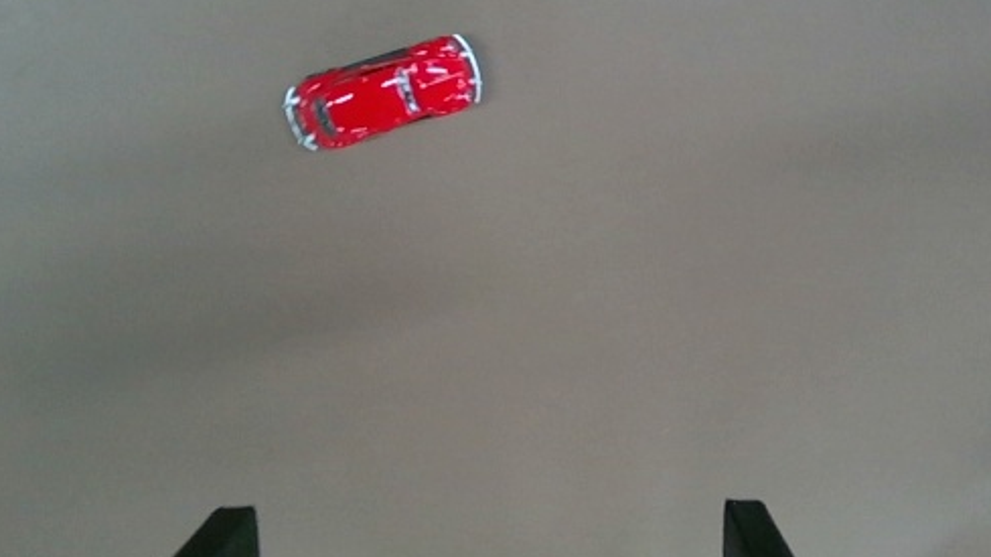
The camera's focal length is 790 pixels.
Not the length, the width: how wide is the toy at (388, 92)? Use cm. 4.3
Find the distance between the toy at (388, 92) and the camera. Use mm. 458
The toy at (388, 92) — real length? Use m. 0.120
